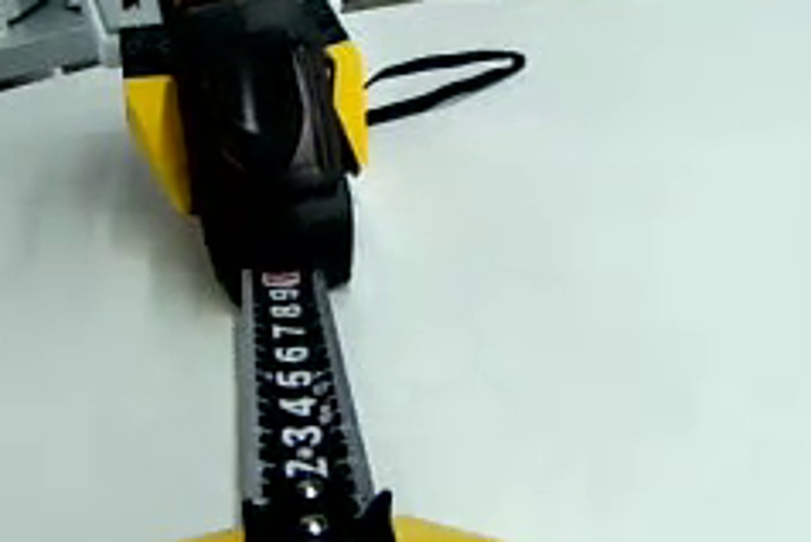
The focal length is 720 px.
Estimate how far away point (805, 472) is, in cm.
11.6
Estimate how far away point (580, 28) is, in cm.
45.9
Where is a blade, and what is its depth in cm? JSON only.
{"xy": [308, 485], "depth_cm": 12.6}
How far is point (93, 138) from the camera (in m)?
0.386
